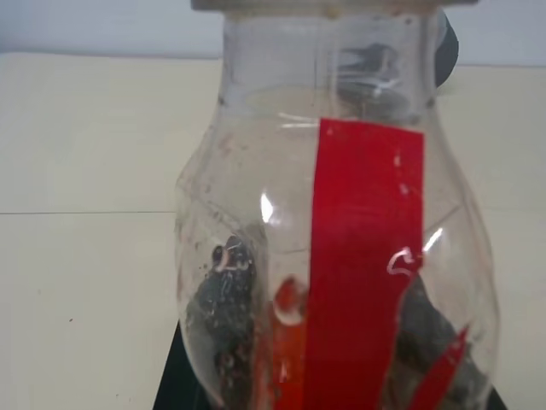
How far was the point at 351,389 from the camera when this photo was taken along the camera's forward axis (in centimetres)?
5.8

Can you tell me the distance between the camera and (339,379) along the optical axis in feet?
0.192

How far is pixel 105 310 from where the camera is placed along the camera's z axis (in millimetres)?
180

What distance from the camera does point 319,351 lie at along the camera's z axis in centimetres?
6.2

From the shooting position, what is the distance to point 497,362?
0.165 metres

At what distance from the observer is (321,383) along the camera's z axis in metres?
0.059

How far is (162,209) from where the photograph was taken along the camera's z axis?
24.2 centimetres

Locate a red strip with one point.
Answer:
[363, 257]
